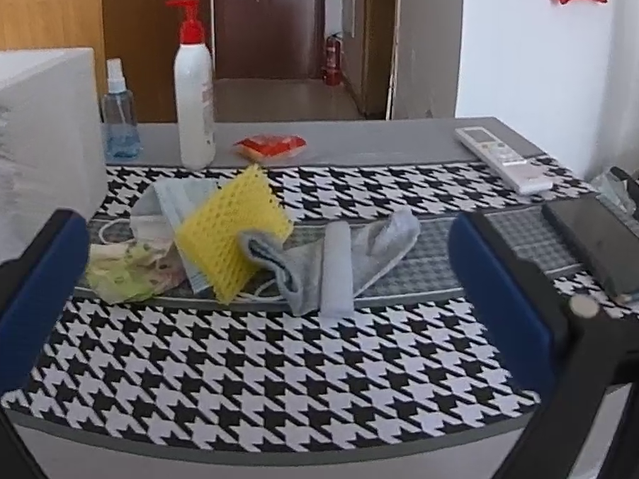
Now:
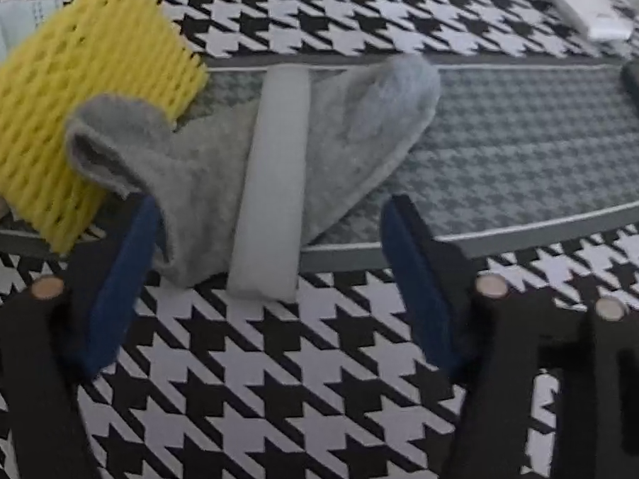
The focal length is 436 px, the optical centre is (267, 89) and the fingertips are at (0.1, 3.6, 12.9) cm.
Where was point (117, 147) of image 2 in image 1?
[268, 248]
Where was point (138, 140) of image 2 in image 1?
[273, 248]
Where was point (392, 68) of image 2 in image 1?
[393, 220]
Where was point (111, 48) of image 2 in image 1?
[251, 207]
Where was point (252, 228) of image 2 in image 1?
[329, 290]
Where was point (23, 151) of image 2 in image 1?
[215, 249]
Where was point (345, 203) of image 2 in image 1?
[372, 279]
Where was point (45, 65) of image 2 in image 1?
[223, 211]
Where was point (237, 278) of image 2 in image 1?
[324, 310]
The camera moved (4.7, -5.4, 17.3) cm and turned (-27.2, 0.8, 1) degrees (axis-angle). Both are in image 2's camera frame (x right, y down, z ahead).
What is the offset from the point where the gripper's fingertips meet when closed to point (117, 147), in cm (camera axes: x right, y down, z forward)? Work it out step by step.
Same point in image 1: (268, 248)
Lens distortion: small
Without the rotation = (268, 248) rotated by (27.2, -0.8, -1) degrees = (263, 34)
Parallax in x = 263 - 117 = 146 px
Pixels from centre = 263 - 267 = -4 px
Depth = (focal length × move right - pixels from centre × move ahead) / parallax = (436 × 4.7 - (-4) × 17.3) / 146 = (2049.2 - (-69.2)) / 146 = 2118.4 / 146 = 14.5 cm
Right of the camera ≈ -5.2 cm
Down from the camera ≈ 2.0 cm
From the fingertips = (right, down, depth) - fingertips = (-5.2, 2.0, 14.5) - (0.1, 3.6, 12.9) = (-5.3, -1.6, 1.6) cm
Would closing now pinch that exact spot? no
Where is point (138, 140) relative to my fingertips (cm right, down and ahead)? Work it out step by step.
Same point in image 1: (273, 248)
Lens distortion: small
Without the rotation = (273, 248) rotated by (27.2, -0.8, -1) degrees = (267, 34)
Parallax in x = 267 - 138 = 129 px
Pixels from centre = 267 - 267 = 0 px
Depth = (focal length × move right - pixels from centre × move ahead) / parallax = (436 × 4.7 - 0 × 17.3) / 129 = (2049.2 - 0) / 129 = 2049.2 / 129 = 15.9 cm
Right of the camera ≈ -4.9 cm
Down from the camera ≈ 1.9 cm
From the fingertips = (right, down, depth) - fingertips = (-4.9, 1.9, 15.9) - (0.1, 3.6, 12.9) = (-5.0, -1.7, 3.0) cm
Would closing now pinch that exact spot? no
